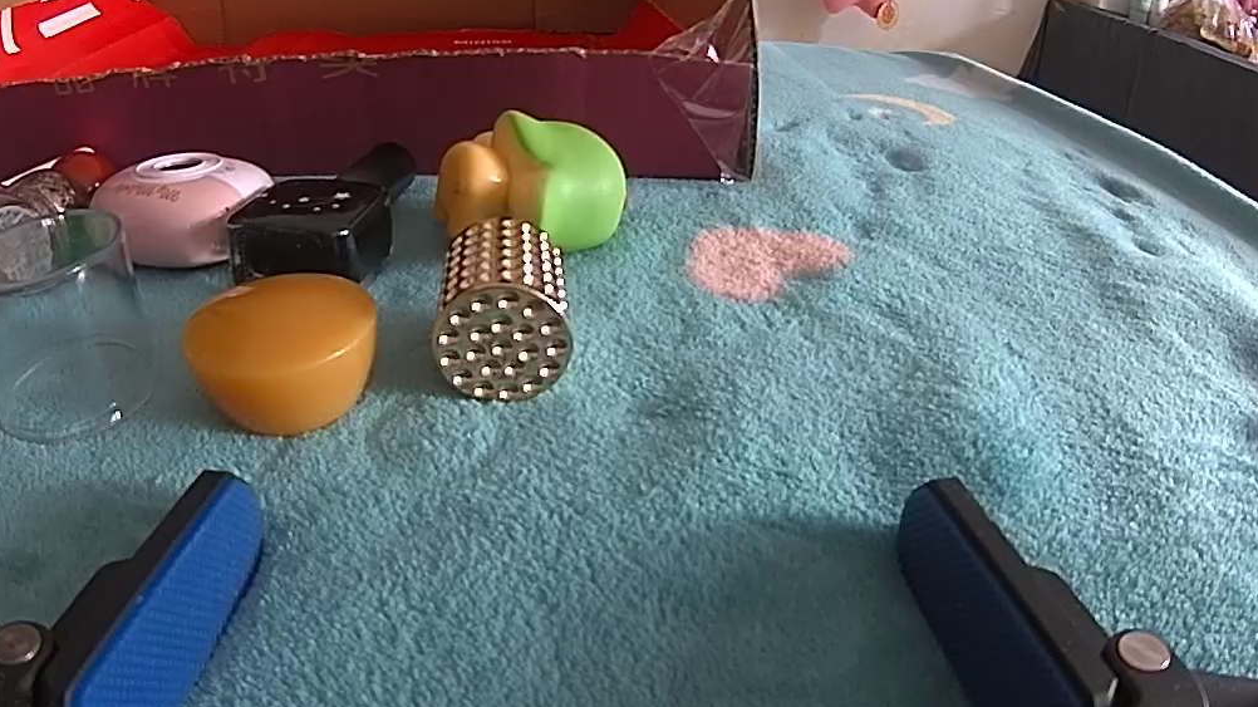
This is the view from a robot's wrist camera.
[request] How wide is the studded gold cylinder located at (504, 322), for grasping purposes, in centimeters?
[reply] 2.3 centimeters.
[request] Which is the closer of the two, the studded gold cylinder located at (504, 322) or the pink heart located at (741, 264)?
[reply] The studded gold cylinder.
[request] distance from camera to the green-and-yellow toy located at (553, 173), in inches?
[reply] 7.2 inches.
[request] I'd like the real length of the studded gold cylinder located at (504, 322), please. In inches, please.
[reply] 1.4 inches.
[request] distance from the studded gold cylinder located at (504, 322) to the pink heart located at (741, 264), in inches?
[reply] 3.3 inches.
